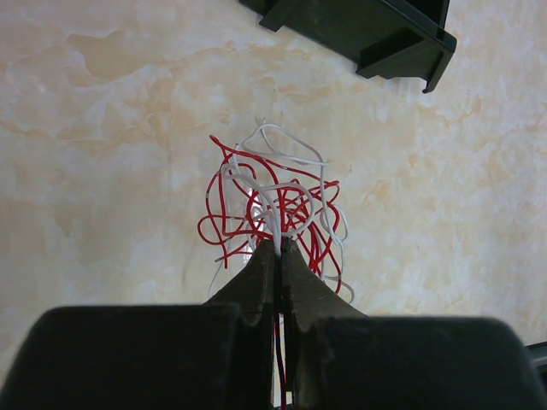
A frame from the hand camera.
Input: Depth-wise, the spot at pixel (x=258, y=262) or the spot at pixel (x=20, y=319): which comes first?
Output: The spot at pixel (x=258, y=262)
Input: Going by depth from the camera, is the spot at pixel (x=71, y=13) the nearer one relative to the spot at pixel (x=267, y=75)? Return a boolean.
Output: True
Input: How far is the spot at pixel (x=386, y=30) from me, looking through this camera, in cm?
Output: About 21.9 cm
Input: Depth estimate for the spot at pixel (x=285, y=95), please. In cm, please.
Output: About 25.2 cm
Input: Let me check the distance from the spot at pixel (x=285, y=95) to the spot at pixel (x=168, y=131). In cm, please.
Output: About 9.2 cm
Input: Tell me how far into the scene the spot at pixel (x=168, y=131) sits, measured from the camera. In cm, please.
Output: About 21.6 cm
